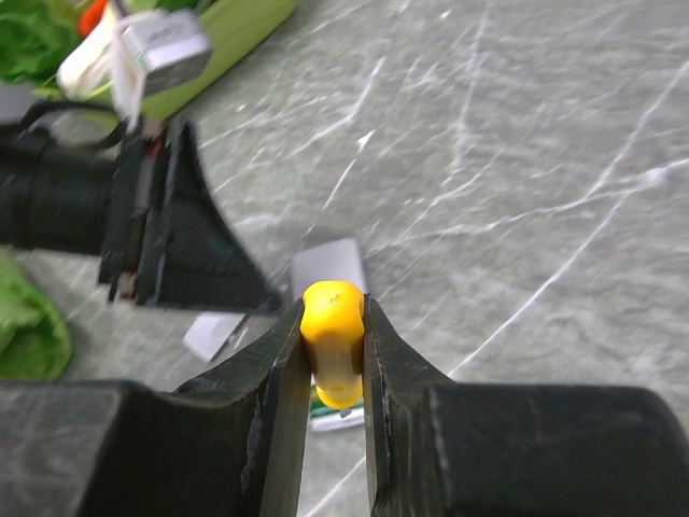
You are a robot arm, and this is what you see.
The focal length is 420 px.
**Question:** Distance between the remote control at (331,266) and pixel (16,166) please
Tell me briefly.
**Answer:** From the remote control at (331,266) to pixel (16,166) it is 20.3cm.

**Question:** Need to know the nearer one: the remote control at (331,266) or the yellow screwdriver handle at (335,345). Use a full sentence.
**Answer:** Of the yellow screwdriver handle at (335,345) and the remote control at (331,266), the one nearer the lens is the yellow screwdriver handle.

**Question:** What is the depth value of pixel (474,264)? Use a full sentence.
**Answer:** Seen from the camera, pixel (474,264) lies at a depth of 30.2cm.

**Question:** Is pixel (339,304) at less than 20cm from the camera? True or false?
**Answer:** True

